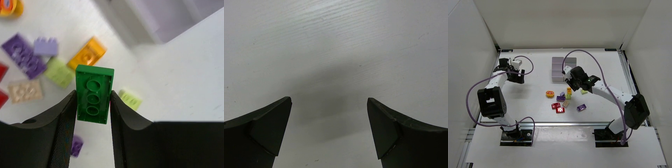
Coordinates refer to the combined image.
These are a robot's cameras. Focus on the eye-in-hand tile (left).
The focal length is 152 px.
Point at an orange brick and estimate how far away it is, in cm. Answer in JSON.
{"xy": [87, 53], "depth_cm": 24.0}
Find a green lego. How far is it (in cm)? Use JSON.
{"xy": [94, 94], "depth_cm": 13.9}
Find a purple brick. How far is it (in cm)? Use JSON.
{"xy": [23, 56], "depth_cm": 22.2}
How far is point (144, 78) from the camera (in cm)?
28.6
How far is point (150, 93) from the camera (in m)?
0.295
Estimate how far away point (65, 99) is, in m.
0.120
